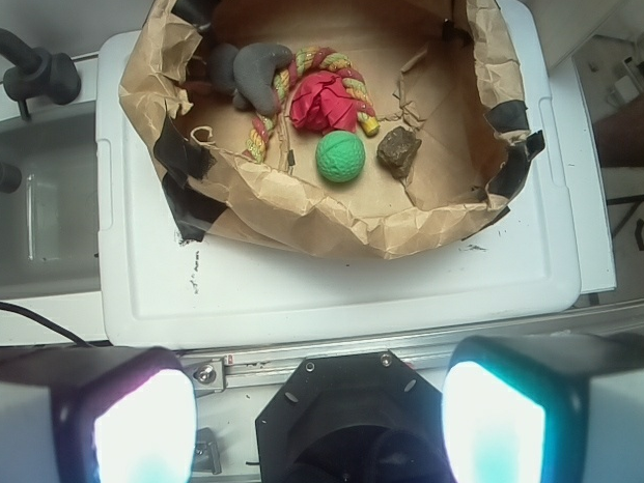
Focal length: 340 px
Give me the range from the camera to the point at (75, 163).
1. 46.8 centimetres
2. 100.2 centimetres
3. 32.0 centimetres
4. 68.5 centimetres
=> 3
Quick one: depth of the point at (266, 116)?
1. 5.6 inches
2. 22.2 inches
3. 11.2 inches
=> 3
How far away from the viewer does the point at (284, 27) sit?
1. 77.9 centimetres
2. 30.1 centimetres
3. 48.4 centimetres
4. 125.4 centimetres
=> 2
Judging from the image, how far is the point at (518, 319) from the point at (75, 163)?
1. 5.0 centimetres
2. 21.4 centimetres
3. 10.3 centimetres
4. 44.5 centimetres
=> 4
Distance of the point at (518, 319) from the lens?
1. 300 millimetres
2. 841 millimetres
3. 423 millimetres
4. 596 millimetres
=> 1
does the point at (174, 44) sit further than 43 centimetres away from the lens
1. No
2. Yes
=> 1
